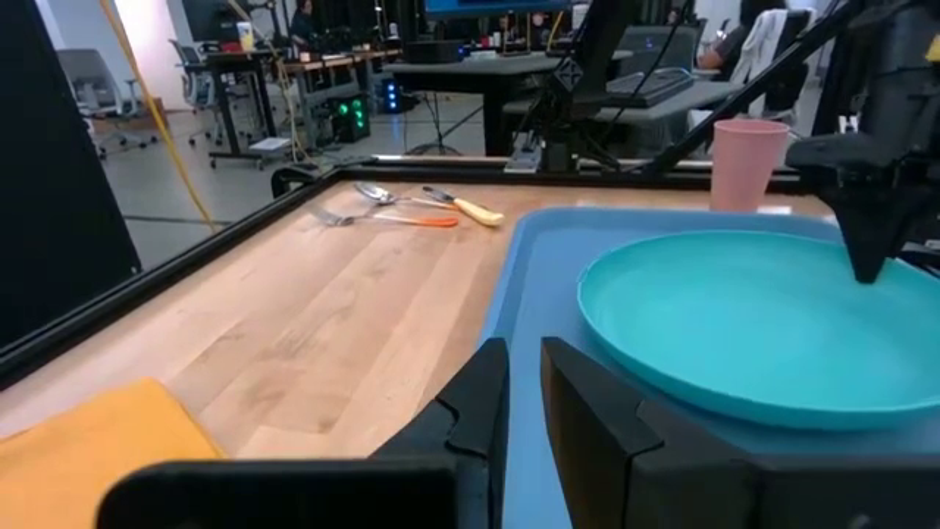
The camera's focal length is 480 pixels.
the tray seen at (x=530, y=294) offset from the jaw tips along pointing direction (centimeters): 31.3
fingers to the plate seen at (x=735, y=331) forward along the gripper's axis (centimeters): 24.2
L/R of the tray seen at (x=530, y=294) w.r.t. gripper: right
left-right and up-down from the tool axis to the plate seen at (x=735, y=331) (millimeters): right by 197; down by 120
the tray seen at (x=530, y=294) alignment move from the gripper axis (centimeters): right by 4.2; down by 11.9
